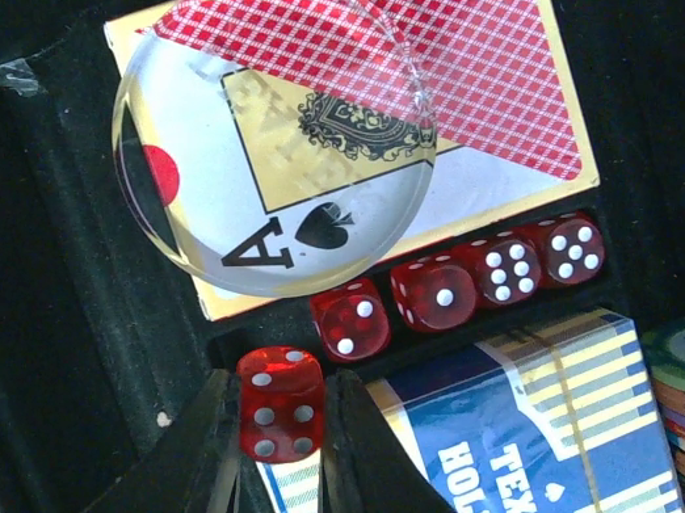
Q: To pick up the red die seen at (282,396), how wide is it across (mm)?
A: 14
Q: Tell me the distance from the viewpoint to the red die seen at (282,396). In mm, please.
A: 89
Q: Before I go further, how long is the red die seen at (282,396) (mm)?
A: 20
